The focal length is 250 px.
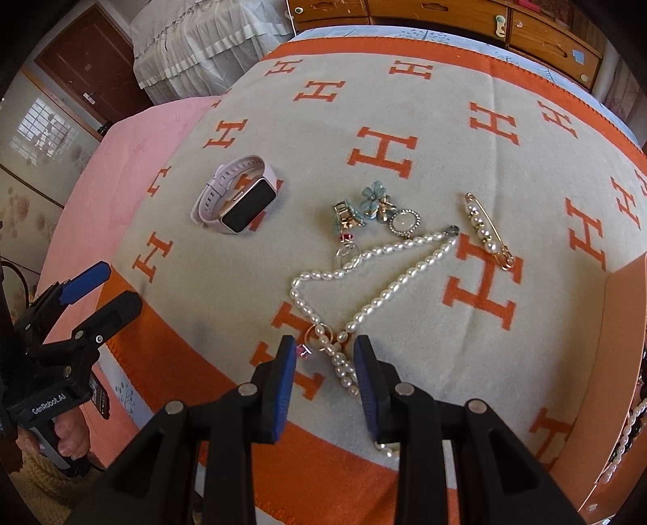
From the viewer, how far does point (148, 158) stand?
20.58 inches

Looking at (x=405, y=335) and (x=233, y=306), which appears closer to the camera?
(x=405, y=335)

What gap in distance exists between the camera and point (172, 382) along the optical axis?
0.15 meters

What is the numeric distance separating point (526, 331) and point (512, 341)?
12mm

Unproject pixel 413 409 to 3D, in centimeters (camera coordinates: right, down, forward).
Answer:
(2.8, 4.2, 6.7)

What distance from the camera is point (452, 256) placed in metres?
0.13

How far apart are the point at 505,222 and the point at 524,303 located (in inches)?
2.04

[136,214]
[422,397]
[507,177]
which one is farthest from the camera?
[136,214]

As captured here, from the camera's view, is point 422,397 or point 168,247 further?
point 168,247

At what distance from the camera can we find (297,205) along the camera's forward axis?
0.535 feet

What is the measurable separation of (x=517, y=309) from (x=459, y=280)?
0.04 metres

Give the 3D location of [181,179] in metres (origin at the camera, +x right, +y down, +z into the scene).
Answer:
(-0.151, -0.105, 0.216)

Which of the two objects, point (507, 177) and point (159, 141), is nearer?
point (507, 177)

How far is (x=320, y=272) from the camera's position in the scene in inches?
5.70

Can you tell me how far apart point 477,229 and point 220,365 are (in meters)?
0.18

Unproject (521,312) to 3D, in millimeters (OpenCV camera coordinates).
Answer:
(112, 19, 107)

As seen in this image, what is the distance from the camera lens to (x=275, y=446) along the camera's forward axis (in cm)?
12.2

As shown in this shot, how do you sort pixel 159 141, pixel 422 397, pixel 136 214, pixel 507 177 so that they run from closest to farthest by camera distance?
pixel 422 397 → pixel 507 177 → pixel 136 214 → pixel 159 141

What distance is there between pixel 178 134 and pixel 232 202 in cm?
60.0

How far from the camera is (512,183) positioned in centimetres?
12.6

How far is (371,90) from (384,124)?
0.06m

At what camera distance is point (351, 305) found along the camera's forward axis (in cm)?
13.5

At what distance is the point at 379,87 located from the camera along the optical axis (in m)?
0.18
